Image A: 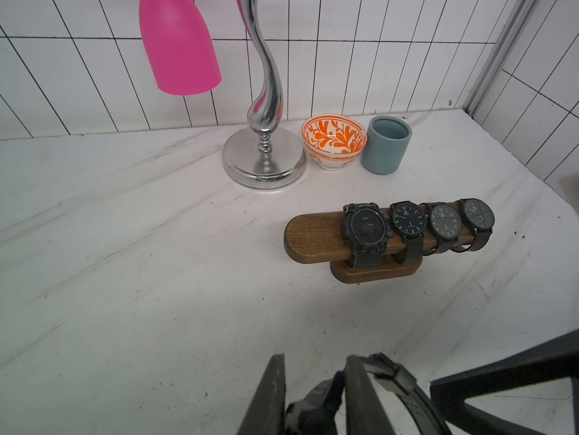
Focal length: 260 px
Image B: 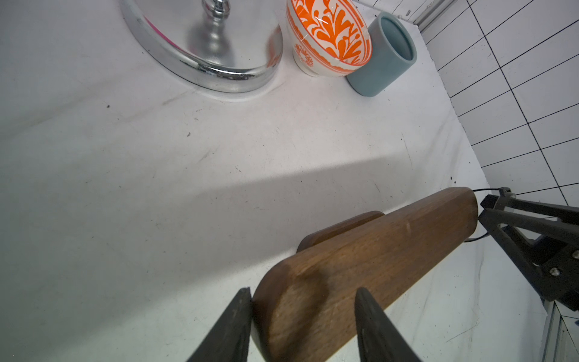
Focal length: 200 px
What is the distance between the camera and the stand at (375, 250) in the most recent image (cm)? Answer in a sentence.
It's roughly 12.4cm from the lens.

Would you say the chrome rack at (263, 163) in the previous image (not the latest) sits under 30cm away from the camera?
no

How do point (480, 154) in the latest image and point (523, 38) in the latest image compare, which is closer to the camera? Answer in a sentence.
It looks like point (523, 38) in the latest image is nearer.

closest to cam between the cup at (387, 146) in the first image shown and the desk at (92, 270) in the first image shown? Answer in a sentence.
The nearer one is the desk.

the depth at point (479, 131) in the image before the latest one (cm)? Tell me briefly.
Approximately 56.4cm.

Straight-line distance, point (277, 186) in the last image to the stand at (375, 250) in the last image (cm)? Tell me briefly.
Roughly 10.9cm in a straight line.

